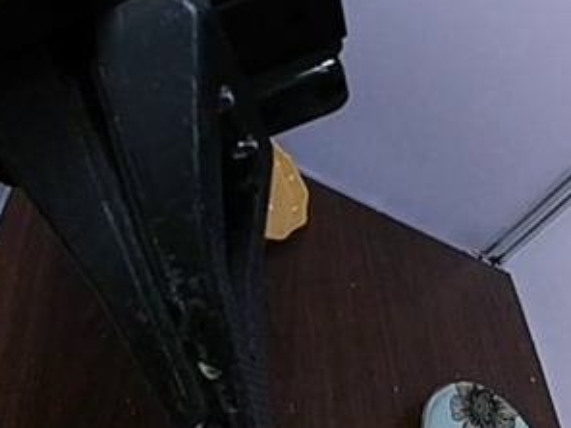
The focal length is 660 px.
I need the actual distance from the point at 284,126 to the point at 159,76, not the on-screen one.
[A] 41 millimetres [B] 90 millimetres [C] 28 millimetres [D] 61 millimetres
D

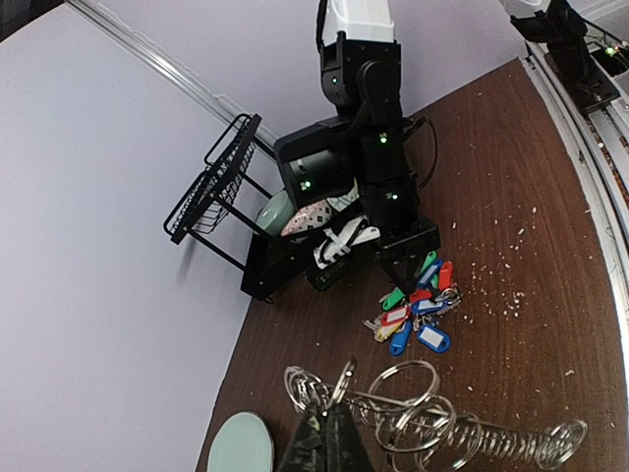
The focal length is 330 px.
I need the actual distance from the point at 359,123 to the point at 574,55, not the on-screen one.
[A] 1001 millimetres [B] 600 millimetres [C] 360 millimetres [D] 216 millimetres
C

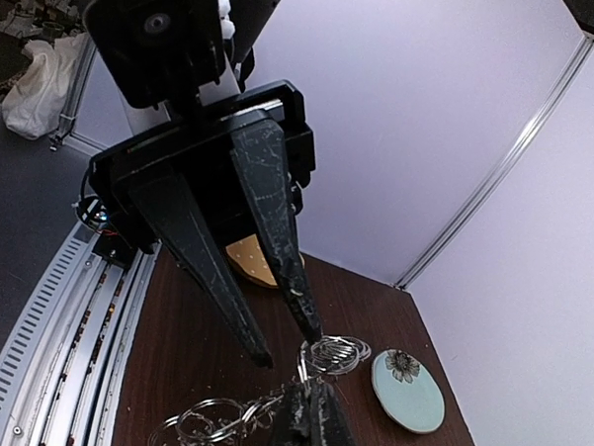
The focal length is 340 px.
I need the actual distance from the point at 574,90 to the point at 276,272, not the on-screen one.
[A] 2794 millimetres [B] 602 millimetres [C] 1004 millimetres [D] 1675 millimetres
C

